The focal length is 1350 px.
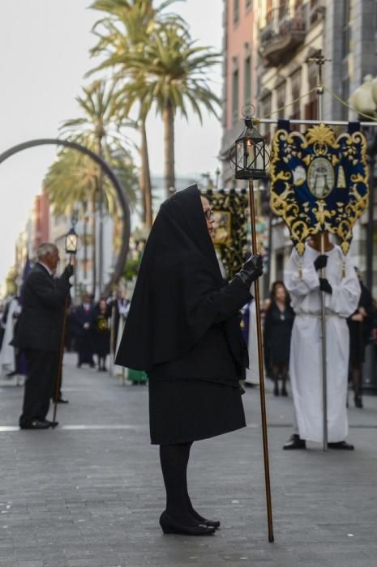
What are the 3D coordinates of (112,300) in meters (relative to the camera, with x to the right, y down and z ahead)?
(-1.76, 0.38, 31.05)

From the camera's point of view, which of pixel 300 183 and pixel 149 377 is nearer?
pixel 149 377

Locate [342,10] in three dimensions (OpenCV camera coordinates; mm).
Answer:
(3786, -6725, 33125)

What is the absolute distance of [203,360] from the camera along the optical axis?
7.23 meters

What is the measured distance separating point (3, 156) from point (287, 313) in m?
14.5

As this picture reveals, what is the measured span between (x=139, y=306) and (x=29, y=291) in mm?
6955

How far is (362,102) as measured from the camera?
1783 centimetres

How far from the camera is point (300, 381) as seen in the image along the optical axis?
12.0 m

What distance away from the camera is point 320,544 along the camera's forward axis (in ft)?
23.0

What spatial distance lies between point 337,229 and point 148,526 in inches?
209

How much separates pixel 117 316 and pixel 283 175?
17.2 meters

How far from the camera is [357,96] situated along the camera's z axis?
59.0 ft

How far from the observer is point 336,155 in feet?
41.0

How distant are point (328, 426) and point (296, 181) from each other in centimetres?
226

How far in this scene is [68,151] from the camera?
73.4m

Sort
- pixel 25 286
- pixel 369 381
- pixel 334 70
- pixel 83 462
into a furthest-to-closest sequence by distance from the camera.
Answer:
pixel 334 70
pixel 369 381
pixel 25 286
pixel 83 462

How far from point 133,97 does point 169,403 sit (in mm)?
38061

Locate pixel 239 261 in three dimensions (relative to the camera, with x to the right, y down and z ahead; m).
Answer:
(0.91, -0.40, 24.09)

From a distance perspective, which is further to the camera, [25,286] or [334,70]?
[334,70]

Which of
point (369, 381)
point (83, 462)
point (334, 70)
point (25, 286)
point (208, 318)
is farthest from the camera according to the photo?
point (334, 70)

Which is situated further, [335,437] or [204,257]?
[335,437]

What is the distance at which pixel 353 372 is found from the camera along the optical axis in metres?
18.5

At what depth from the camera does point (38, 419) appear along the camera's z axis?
1402 cm
